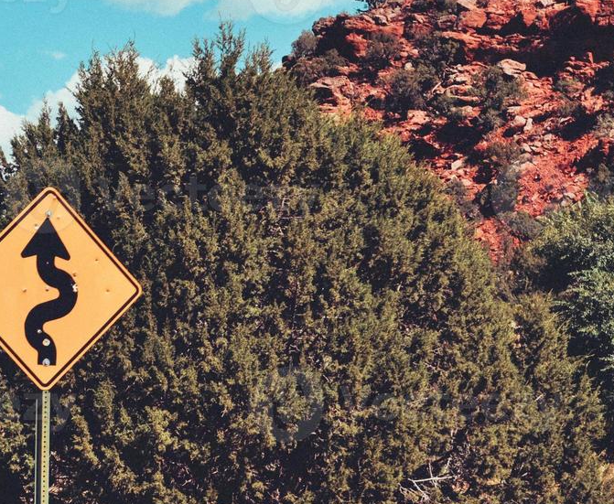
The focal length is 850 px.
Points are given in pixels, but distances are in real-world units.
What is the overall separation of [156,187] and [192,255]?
154cm

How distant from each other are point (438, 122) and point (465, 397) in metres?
40.8

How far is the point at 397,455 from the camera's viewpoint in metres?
12.4

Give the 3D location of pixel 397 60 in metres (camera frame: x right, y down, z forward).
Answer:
(6.26, -13.35, 59.86)

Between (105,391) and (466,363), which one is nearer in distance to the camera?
(105,391)

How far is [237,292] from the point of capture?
1235cm

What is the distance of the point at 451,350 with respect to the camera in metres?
14.0

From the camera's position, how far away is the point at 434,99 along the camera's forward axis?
5462 cm

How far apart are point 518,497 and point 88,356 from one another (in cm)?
715

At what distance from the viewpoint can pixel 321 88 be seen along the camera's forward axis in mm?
56861

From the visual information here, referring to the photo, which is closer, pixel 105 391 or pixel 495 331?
pixel 105 391

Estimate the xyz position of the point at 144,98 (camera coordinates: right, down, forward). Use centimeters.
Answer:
(-271, -257, 1394)

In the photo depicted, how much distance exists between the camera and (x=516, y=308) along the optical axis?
52.4 ft

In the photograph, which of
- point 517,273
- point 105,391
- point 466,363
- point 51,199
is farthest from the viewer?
point 517,273

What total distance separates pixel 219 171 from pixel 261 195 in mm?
777

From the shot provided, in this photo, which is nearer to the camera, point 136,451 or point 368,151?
point 136,451

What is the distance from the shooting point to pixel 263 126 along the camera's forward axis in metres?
13.5

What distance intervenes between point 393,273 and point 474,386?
2200 millimetres

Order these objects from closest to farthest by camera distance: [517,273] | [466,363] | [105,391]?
[105,391]
[466,363]
[517,273]

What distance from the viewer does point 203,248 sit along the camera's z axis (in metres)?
12.5

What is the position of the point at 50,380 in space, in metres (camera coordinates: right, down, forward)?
(-1.79, 0.90, 5.83)

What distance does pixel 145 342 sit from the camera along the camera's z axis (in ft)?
39.5

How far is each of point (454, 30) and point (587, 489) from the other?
158 ft
